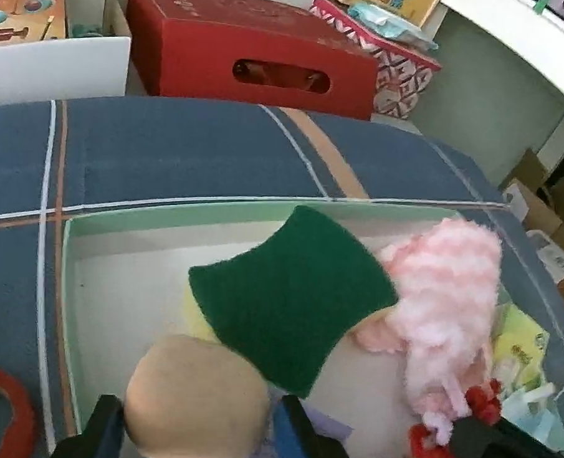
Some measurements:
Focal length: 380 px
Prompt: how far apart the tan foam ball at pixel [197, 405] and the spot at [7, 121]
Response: 28.0 cm

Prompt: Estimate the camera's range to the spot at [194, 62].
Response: 41.8 cm

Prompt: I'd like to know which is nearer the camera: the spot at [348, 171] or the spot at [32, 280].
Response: The spot at [32, 280]

